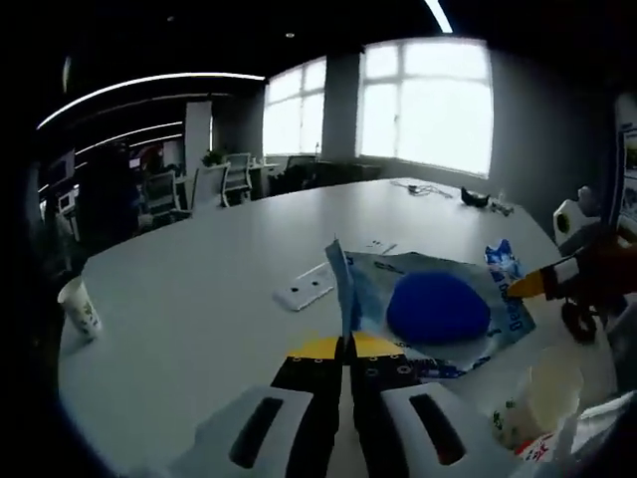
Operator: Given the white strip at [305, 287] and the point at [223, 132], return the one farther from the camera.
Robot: The point at [223, 132].
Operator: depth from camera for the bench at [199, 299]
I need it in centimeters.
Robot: 26.0 centimeters.
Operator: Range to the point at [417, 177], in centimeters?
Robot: 224.2 centimeters.
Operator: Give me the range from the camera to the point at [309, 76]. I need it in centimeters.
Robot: 274.5 centimeters.
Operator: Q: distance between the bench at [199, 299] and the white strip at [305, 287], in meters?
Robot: 0.168 meters.
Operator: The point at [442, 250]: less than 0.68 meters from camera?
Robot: Yes.
